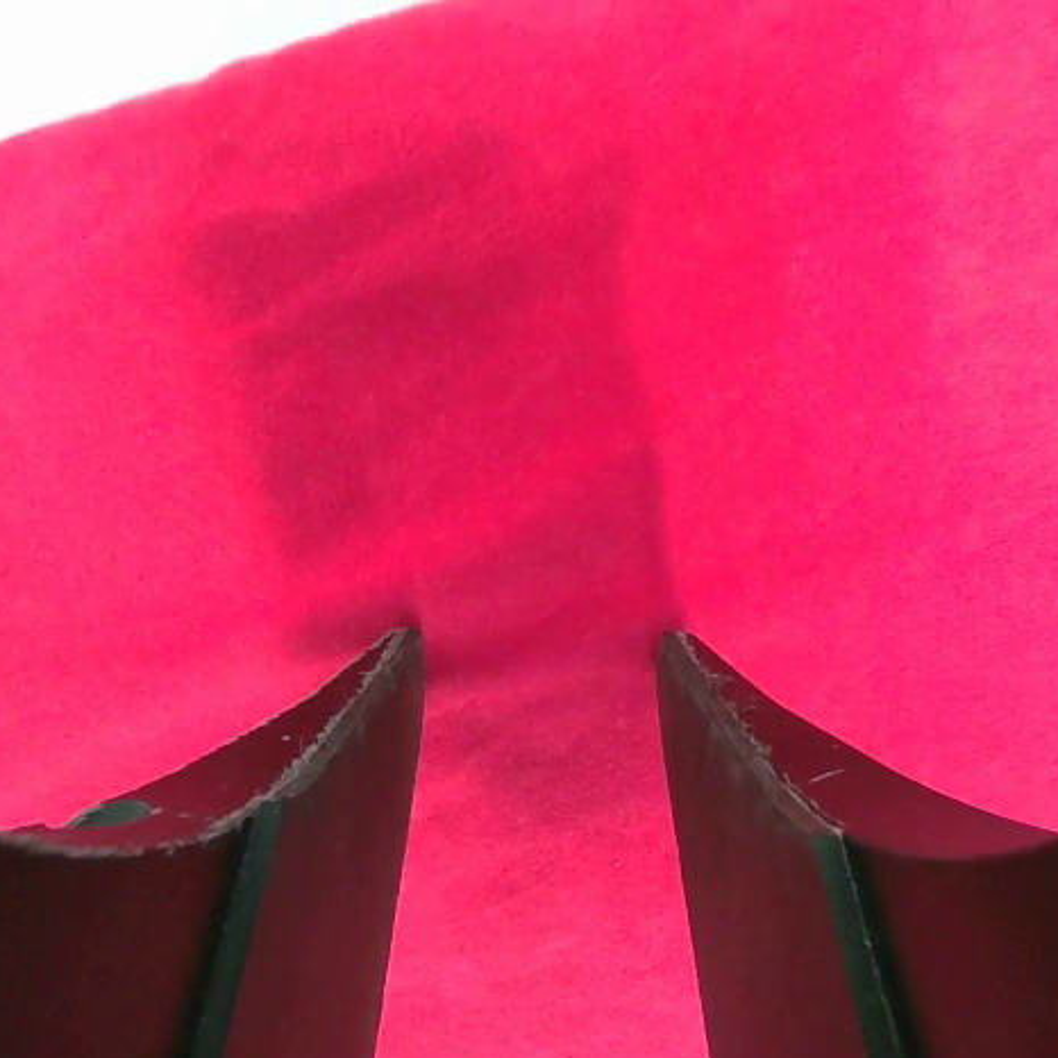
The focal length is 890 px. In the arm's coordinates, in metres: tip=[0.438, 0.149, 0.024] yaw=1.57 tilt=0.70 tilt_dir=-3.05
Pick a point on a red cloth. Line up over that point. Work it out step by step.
Red cloth: pixel (811, 330)
Spot straight below the gripper: (535, 643)
Gap right in the image: about 0.044 m
Gap up in the image: about 0.052 m
Image right, in the arm's axes = (cos(yaw), sin(yaw)) = (cos(1.57), sin(1.57)) = (0.001, 1.000)
Image up, in the arm's axes = (-sin(yaw), cos(yaw)) = (-1.000, 0.001)
Move = gap right * image right + gap up * image up = 0.044 * (0.001, 1.000) + 0.052 * (-1.000, 0.001) = (-0.052, 0.044) m
Target = tip + move = (0.438, 0.149) + (-0.052, 0.044) = (0.386, 0.193) m
Distance to move = sqrt((-0.052)^2 + 0.044^2) = 0.068 m
Already lined up (within 0.02 m)? 0.068 >= 0.02, so no
